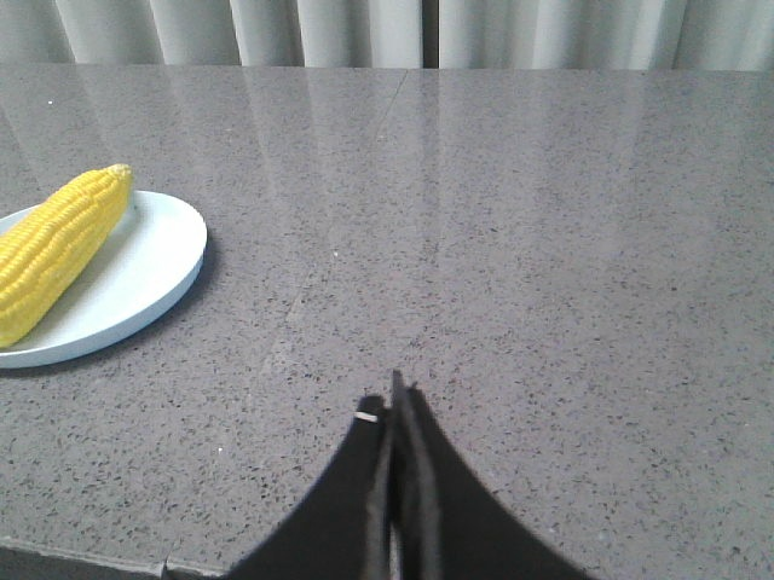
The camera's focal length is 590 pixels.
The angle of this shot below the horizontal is 38°.
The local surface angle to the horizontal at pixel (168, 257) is 9°.
